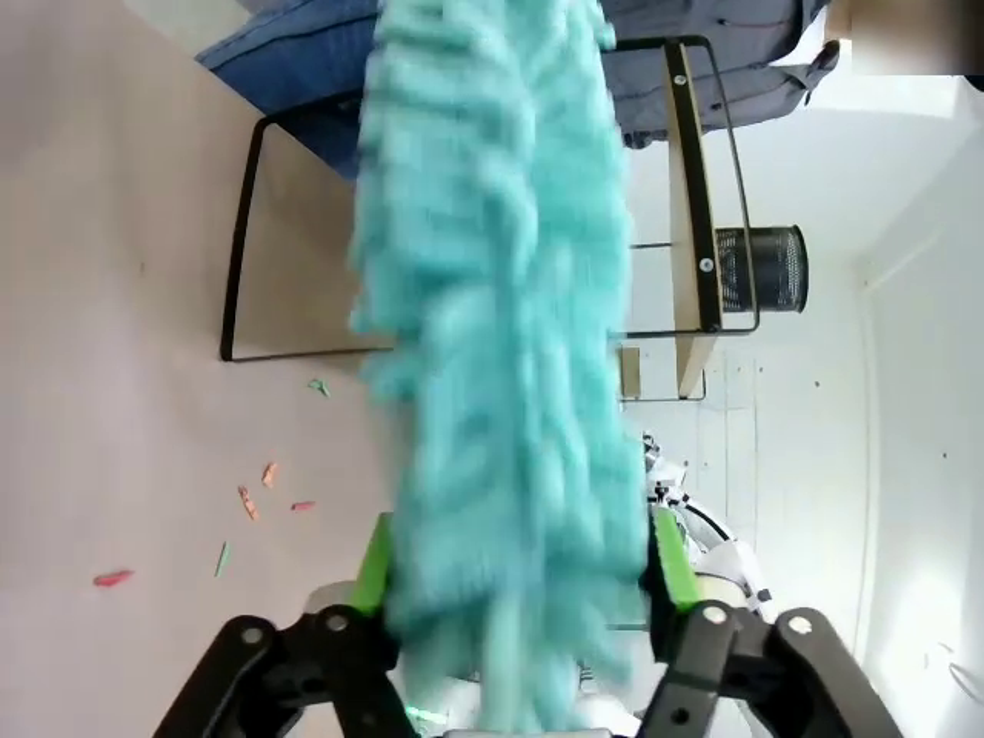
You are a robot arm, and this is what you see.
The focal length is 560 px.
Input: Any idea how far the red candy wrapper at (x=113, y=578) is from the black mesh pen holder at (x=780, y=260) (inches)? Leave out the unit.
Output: 22.2
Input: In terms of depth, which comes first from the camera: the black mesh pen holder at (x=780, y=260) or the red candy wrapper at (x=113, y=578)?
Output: red candy wrapper
